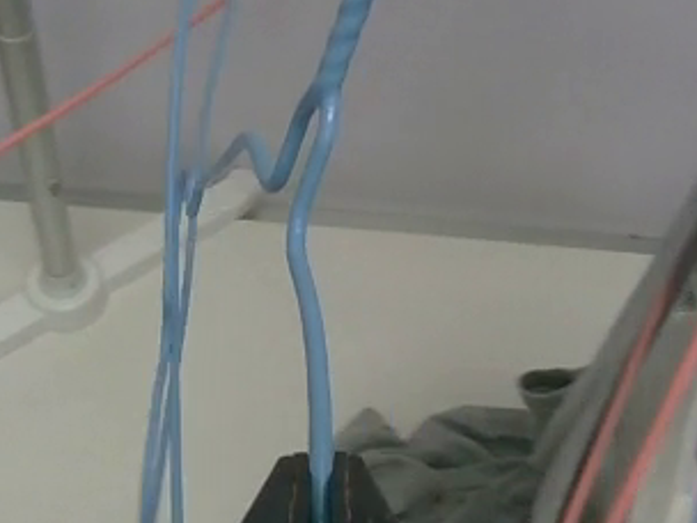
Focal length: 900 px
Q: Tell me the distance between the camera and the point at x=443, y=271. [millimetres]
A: 768
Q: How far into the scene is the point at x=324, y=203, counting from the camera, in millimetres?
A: 801
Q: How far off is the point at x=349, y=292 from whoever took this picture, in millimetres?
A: 742
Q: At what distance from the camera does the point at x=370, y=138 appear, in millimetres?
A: 746
